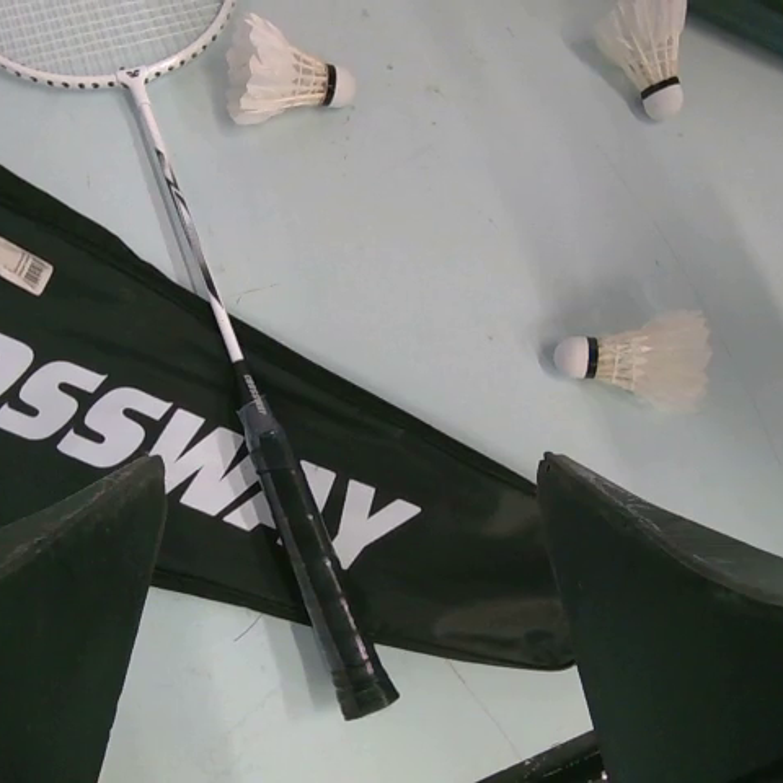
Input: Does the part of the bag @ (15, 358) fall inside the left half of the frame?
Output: yes
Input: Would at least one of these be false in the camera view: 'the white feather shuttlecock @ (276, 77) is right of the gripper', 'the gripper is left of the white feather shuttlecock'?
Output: yes
